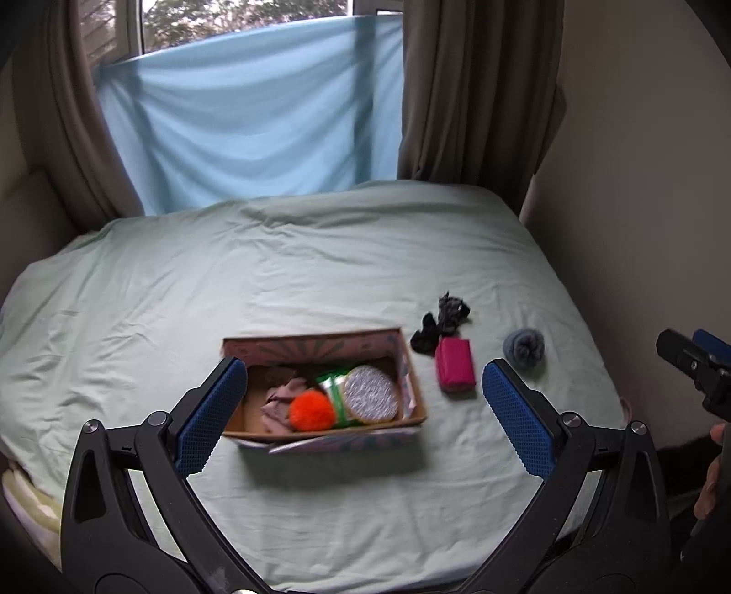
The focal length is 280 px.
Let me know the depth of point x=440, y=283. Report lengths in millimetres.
about 647 mm
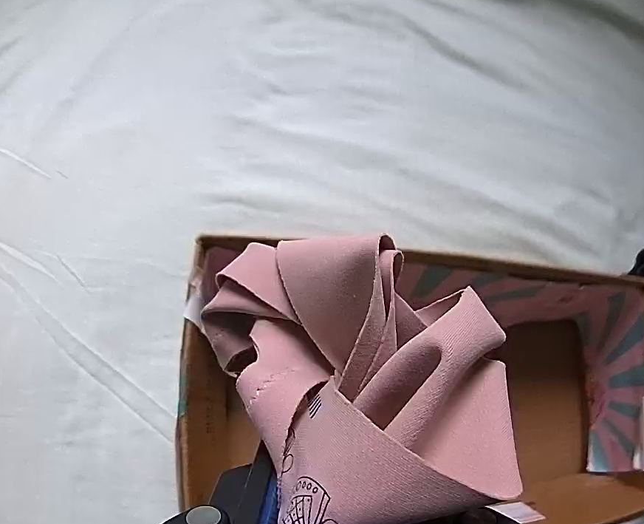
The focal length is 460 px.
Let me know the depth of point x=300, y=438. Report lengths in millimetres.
about 78 mm
